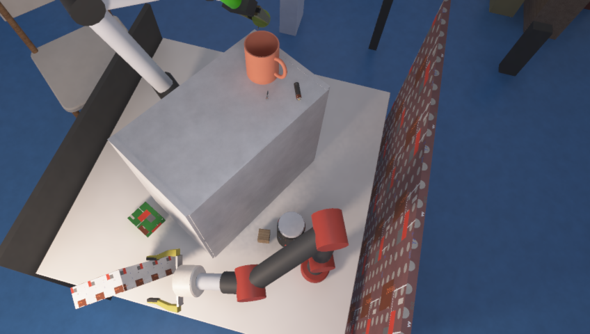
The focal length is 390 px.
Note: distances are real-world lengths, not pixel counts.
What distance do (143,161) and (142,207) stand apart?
42.5cm

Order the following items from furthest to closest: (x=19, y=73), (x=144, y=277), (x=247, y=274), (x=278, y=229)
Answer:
(x=19, y=73) > (x=278, y=229) > (x=144, y=277) > (x=247, y=274)

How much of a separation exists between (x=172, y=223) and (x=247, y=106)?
541mm

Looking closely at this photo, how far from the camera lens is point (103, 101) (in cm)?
136.4

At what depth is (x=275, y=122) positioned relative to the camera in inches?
39.03

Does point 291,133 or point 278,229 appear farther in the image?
point 278,229

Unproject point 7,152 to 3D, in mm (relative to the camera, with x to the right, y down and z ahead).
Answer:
(-1551, -77, 2109)

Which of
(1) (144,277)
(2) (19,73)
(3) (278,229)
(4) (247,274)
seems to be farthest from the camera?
(2) (19,73)

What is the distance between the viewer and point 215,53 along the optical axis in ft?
5.329

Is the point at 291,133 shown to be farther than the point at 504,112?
No

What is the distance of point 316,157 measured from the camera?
1.441 meters

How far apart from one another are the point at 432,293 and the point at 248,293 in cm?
129.9

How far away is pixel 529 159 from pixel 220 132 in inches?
78.64

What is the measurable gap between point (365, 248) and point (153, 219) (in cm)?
74.4

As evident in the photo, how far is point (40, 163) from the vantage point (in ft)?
6.860

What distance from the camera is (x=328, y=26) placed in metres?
2.614

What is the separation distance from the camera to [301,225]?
3.871 feet

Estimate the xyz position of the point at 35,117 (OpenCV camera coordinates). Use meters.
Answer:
(-1.466, -0.277, 2.208)

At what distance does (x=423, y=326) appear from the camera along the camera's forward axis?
183.7 centimetres

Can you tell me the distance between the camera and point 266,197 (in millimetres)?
1274

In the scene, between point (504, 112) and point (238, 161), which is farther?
point (504, 112)

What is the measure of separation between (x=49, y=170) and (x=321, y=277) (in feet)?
2.946

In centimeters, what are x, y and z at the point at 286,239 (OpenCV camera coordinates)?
(-2.6, 21.8, 118.2)
